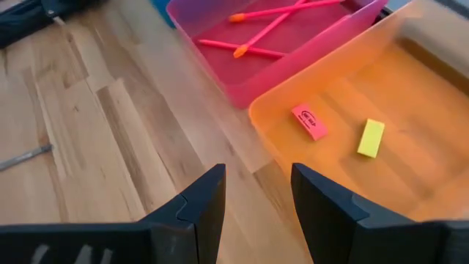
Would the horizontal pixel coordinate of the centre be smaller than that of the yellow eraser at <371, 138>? yes
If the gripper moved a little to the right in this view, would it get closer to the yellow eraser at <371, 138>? yes
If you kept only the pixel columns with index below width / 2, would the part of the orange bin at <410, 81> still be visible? no
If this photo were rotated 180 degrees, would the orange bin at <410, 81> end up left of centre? yes
